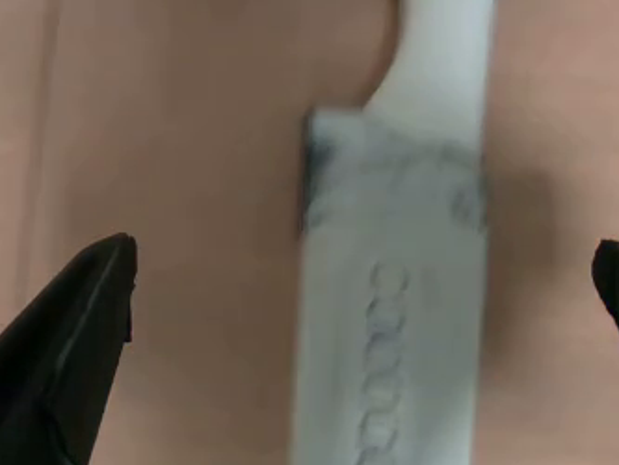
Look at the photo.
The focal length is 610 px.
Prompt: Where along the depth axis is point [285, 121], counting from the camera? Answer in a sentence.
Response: Along the camera's viewing axis, point [285, 121] is 18.2 cm out.

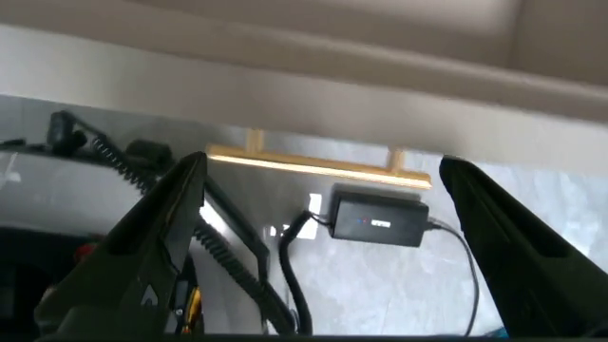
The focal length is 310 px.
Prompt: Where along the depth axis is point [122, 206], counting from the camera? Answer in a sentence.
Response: Along the camera's viewing axis, point [122, 206] is 38.8 cm out.

